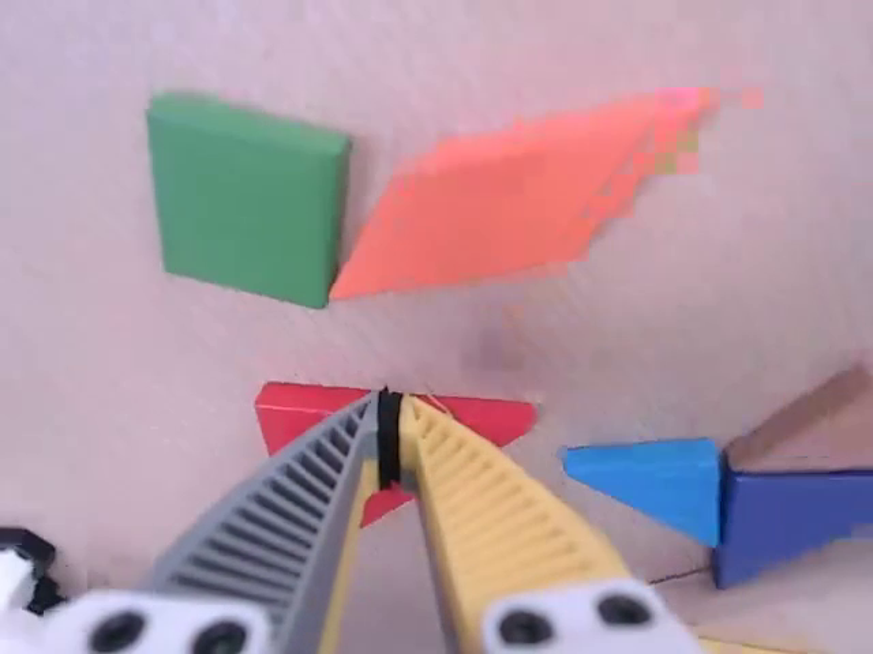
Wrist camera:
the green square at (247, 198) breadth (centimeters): 3
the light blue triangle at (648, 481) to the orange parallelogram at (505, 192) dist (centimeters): 8
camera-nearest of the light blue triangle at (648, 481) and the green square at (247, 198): green square
